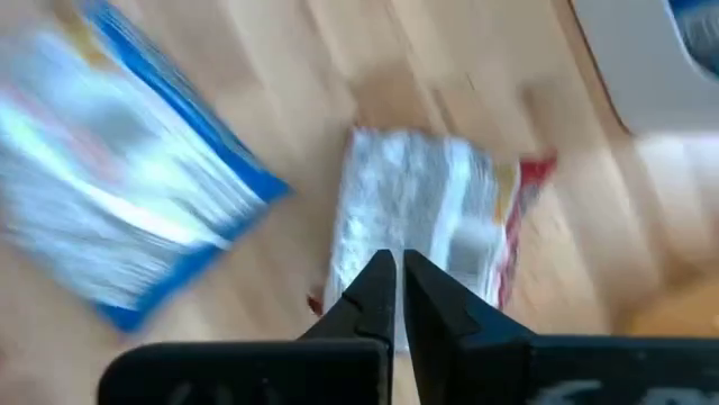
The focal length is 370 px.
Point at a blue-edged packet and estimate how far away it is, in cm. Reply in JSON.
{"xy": [136, 186], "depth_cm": 16.4}
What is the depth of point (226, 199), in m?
0.179
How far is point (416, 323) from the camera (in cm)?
8.4
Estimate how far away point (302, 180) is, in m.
0.207
